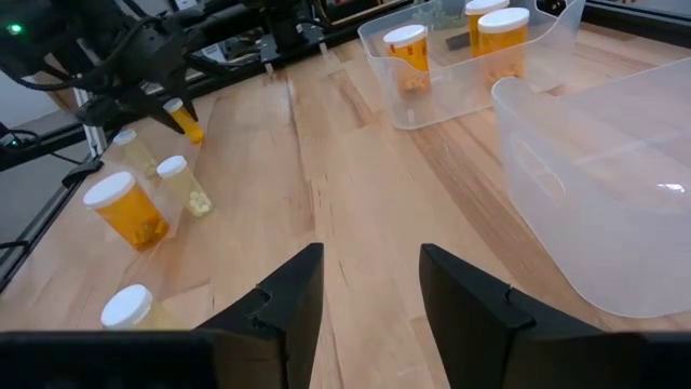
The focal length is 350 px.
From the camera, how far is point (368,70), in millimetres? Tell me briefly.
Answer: In camera coordinates, point (368,70) has a depth of 525 millimetres.
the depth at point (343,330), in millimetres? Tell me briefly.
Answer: Point (343,330) is at a depth of 213 millimetres.
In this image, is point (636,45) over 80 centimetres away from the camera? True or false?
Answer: False
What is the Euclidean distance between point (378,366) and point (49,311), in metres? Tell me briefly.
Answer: As the crow flies, point (378,366) to point (49,311) is 0.310 metres.
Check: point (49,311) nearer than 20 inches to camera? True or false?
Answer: True
